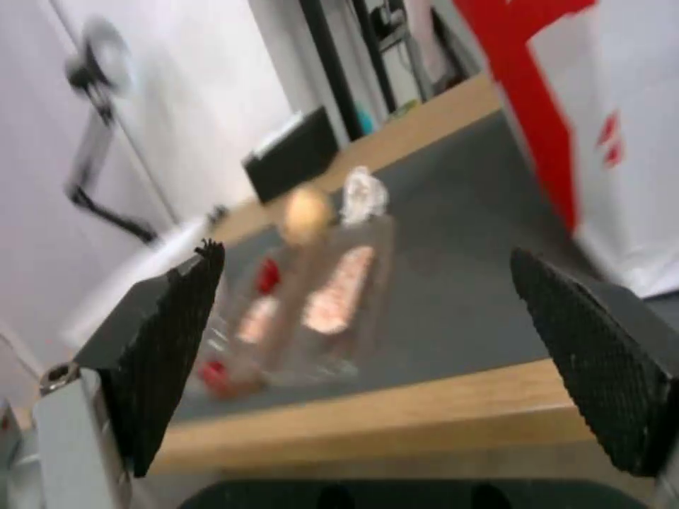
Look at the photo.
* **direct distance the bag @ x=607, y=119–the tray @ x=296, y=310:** 31 cm.
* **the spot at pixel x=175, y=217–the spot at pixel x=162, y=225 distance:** 5 cm.
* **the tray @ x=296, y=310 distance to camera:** 40 cm.
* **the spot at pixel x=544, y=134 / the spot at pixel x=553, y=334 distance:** 16 cm.
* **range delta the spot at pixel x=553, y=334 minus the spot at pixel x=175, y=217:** -110 cm.
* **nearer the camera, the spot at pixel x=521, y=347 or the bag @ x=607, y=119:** The bag @ x=607, y=119.
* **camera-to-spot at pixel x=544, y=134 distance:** 22 cm.
